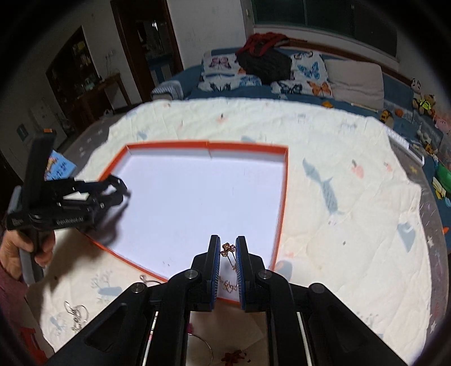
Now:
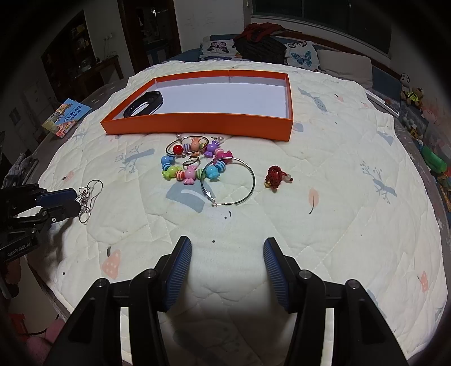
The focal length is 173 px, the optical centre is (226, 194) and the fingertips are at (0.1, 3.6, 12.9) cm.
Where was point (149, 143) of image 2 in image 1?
[118, 275]
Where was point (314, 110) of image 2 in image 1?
[320, 217]
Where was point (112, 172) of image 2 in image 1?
[92, 300]
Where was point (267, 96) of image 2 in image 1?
[256, 194]
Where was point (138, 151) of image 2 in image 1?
[108, 283]
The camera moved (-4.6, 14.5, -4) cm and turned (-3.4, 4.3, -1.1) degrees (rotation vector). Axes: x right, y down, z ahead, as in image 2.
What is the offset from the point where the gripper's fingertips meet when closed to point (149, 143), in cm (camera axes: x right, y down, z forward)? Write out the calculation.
In image 1: (118, 275)
Lens distortion: too large to triangulate
Depth ≈ 19.1 cm
Right of the camera ≈ -9.4 cm
Down from the camera ≈ -6.2 cm
Offset = (right, down, depth) − fingertips = (-9.4, -6.2, 19.1) − (0.1, 3.6, 12.9) = (-9.5, -9.8, 6.2) cm
Between the fingers? no
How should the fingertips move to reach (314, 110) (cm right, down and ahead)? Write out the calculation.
In image 1: (320, 217)
Lens distortion: too large to triangulate
Depth ≈ 21.6 cm
Right of the camera ≈ 13.5 cm
Down from the camera ≈ -12.8 cm
Offset = (right, down, depth) − fingertips = (13.5, -12.8, 21.6) − (0.1, 3.6, 12.9) = (13.4, -16.4, 8.7) cm
Between the fingers? no
